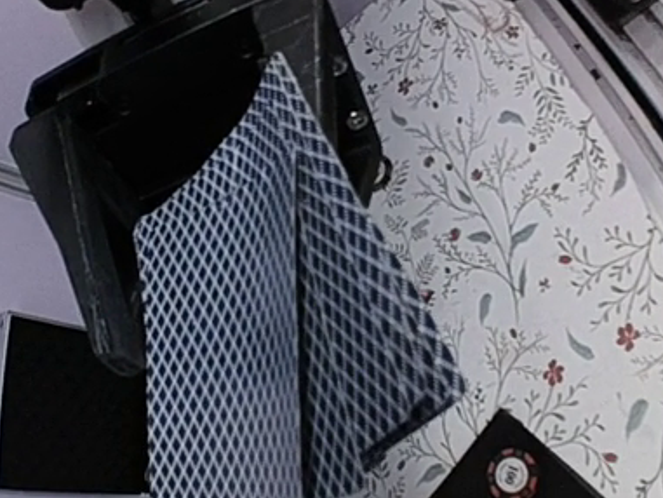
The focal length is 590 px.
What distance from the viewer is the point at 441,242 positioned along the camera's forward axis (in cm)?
52.3

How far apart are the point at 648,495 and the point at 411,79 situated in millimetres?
444

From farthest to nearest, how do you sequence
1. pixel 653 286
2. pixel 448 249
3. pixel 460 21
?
pixel 460 21
pixel 448 249
pixel 653 286

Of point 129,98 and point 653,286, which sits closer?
point 129,98

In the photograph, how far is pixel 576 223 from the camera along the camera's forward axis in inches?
17.23

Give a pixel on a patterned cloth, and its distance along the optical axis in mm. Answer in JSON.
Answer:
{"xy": [237, 345], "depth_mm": 124}

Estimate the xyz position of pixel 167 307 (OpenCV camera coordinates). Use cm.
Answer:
(-4.1, 1.5, 14.4)

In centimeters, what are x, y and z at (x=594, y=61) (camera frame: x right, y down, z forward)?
(22.7, -15.9, 46.1)

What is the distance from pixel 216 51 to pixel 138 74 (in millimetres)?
24

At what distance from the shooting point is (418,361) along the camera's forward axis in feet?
0.301

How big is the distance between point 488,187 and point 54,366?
503 millimetres

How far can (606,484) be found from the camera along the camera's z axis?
1.209 ft

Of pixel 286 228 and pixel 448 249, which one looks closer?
pixel 286 228

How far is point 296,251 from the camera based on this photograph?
11.9 cm

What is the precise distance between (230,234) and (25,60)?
27.45 inches

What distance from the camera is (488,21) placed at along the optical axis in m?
0.544

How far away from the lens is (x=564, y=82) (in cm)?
47.2

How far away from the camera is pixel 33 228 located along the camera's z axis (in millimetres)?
831
